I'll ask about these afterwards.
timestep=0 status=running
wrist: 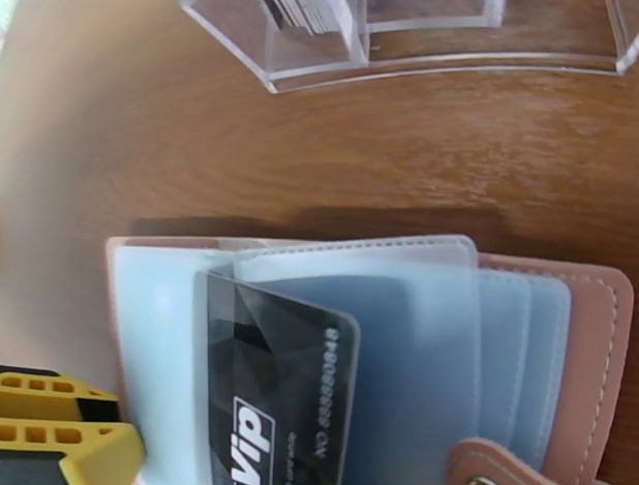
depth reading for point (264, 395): 0.087 m
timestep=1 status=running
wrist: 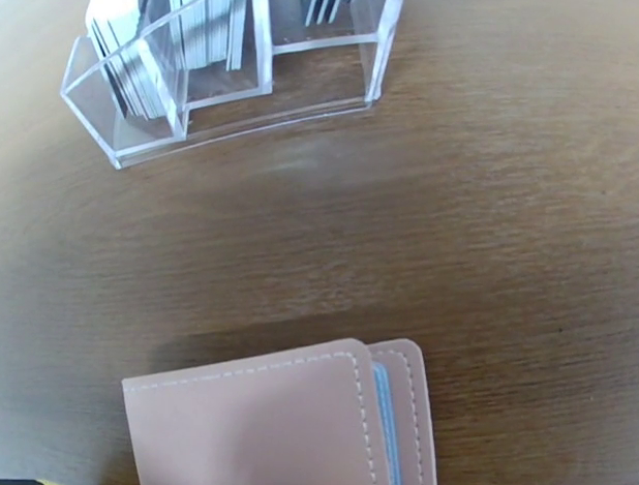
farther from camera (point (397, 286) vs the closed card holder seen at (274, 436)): Point (397, 286)
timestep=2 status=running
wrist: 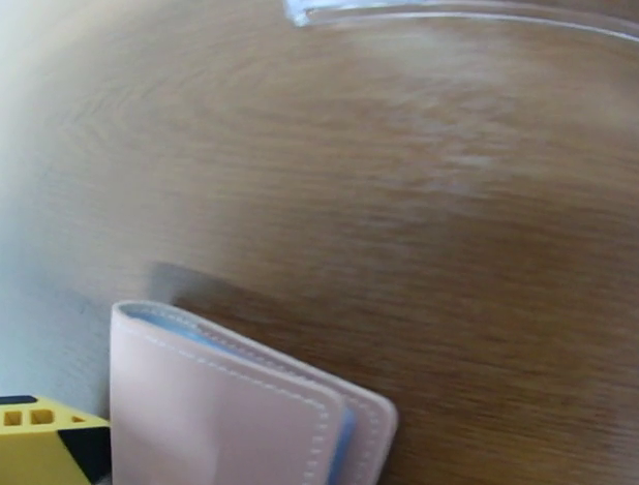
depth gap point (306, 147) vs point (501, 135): 0.021 m
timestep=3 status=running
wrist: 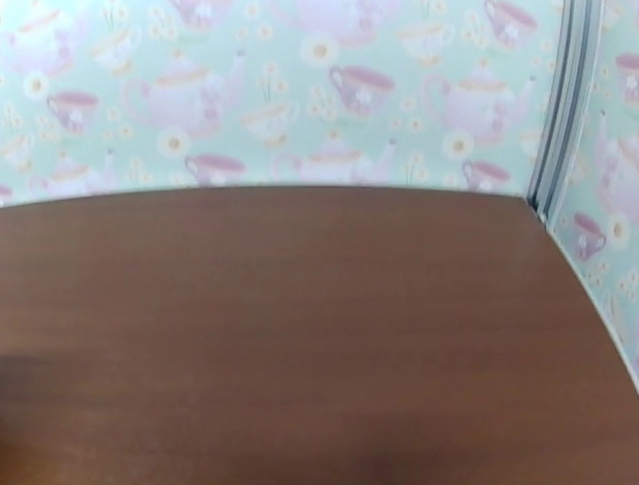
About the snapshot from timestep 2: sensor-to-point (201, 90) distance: 0.118 m
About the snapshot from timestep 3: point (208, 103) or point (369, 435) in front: Point (369, 435)
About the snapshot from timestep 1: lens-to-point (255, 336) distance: 0.116 m
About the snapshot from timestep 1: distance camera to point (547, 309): 0.096 m
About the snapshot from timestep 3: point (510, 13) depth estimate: 0.388 m
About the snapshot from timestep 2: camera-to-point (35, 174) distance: 0.169 m
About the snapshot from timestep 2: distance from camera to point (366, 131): 0.094 m
